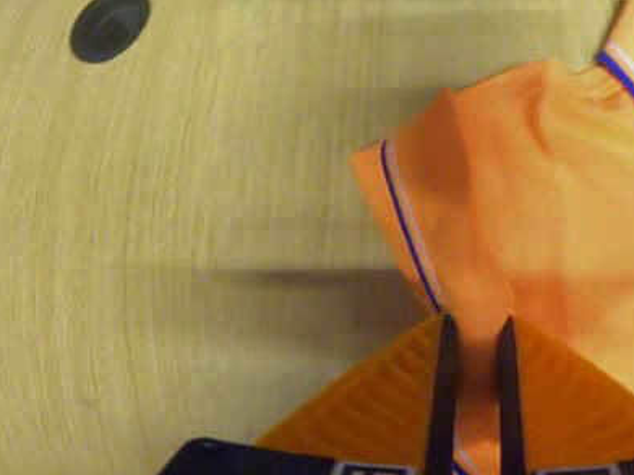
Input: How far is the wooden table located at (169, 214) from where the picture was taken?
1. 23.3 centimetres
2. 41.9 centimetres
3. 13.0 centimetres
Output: 1
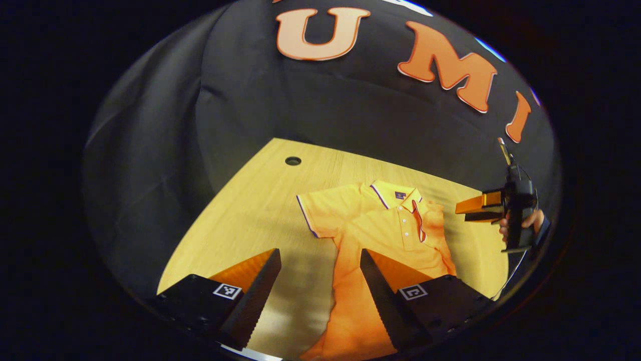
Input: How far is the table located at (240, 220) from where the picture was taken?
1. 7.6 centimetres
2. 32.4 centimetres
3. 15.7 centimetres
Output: 2
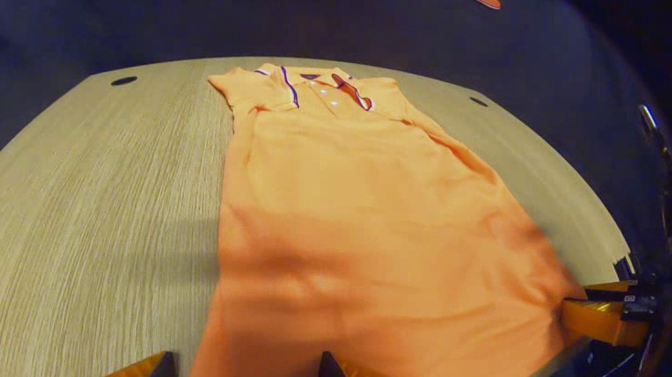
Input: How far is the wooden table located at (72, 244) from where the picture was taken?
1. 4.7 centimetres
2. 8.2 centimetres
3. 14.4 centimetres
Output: 3
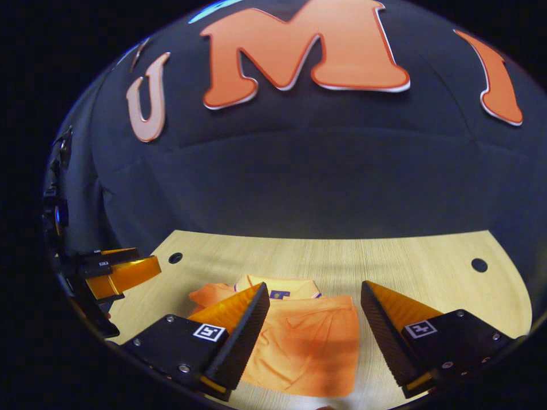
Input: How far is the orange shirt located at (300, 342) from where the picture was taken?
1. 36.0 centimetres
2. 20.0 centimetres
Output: 2
